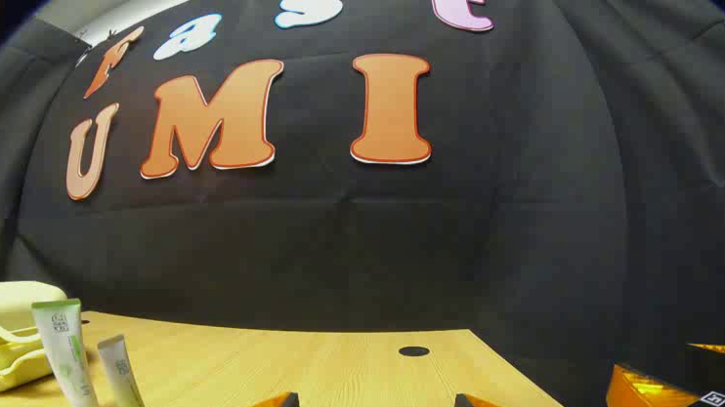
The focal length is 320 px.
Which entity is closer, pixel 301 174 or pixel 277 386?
pixel 277 386

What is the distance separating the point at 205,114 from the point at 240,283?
442mm

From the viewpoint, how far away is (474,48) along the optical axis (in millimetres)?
677

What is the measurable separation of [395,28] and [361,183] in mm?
466

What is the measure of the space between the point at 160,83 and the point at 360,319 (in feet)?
2.85

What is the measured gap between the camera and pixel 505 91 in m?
0.64

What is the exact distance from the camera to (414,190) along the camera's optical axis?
0.60 metres

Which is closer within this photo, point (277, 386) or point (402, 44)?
point (277, 386)

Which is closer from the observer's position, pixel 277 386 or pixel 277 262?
pixel 277 386

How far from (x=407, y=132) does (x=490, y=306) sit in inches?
17.44

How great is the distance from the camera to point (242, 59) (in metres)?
0.66

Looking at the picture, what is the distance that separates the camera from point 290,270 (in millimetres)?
594

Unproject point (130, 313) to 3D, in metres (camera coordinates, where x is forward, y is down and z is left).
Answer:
(0.591, 0.276, 0.603)

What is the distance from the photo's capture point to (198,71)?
66.8 cm

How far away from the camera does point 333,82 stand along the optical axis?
638mm

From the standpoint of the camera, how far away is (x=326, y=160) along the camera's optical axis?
0.61 meters

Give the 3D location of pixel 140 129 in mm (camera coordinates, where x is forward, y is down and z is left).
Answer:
(654, -258, 577)

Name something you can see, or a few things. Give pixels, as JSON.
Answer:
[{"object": "taller white-and-green tube", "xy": [67, 360]}, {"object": "shorter green tube", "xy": [125, 389]}]
